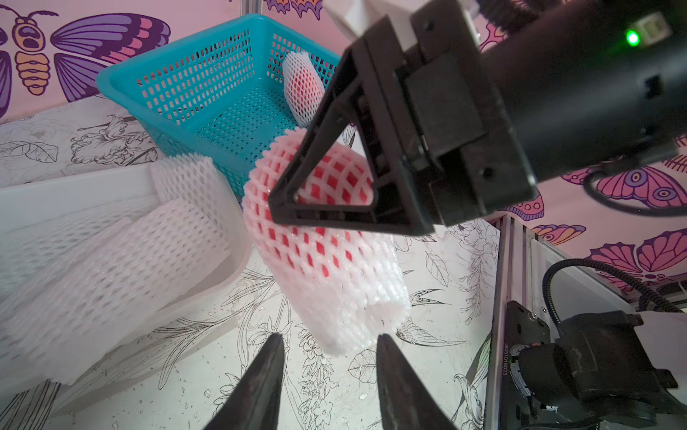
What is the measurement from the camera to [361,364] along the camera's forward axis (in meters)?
0.288

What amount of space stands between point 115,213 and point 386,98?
0.307 metres

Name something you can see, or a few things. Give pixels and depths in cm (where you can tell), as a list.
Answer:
- net (356, 309)
- apple (315, 246): 12.1 cm

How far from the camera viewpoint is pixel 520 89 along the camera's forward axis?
0.076 meters

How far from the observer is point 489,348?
0.352 meters

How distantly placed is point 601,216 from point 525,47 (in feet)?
1.941

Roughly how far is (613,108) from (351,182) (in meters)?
0.090

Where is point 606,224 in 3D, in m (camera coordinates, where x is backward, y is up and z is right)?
(-0.460, -0.024, 0.528)

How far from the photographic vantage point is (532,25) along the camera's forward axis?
3.25 inches

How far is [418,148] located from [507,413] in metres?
0.391

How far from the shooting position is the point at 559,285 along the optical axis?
47.2 cm

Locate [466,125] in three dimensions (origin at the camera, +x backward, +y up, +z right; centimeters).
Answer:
(-6.8, 2.3, 3.8)

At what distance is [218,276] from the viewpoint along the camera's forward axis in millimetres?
234

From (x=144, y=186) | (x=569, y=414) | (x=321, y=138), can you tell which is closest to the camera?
(x=321, y=138)

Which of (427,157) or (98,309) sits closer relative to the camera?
(427,157)

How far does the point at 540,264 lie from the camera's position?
483mm

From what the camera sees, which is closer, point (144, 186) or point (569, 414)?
point (144, 186)

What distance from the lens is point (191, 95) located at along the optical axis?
15.06 inches
